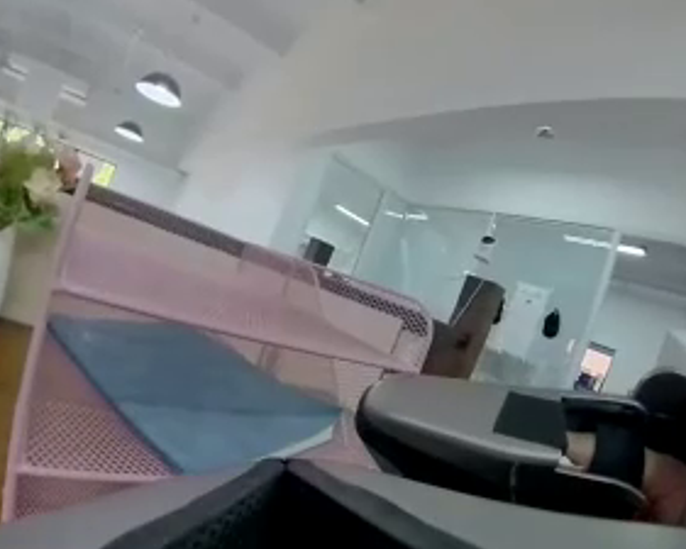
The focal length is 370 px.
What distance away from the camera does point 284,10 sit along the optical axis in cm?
336.3

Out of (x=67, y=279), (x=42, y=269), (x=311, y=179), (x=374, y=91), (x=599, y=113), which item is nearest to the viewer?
(x=67, y=279)

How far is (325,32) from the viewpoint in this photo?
3401 millimetres

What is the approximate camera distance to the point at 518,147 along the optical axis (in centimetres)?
328.7

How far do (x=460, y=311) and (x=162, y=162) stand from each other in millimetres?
5318

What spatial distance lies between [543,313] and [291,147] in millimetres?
2887

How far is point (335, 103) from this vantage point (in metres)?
2.961

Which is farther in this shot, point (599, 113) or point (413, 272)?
point (413, 272)

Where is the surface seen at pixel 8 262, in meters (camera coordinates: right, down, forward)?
(-0.472, -0.020, 0.396)

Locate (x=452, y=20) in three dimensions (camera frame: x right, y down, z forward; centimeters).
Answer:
(77.1, -167.0, 217.3)

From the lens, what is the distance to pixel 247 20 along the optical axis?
3515 millimetres

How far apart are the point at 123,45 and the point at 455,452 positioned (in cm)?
560.5

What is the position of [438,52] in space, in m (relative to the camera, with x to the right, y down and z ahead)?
(0.652, -1.439, 2.209)

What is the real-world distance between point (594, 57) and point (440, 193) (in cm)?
277.5

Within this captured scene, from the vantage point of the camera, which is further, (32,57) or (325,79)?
(32,57)

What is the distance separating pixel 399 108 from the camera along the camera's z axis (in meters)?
2.371

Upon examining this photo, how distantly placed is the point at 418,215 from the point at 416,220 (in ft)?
0.219

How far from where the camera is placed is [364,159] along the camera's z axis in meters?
4.113

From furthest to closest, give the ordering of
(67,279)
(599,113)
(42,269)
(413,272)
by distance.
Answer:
(413,272), (599,113), (42,269), (67,279)

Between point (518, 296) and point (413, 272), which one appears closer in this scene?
point (518, 296)

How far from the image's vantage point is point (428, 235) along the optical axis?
14.393 ft

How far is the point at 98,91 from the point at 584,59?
6.190 meters

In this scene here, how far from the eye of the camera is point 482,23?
1.986 metres
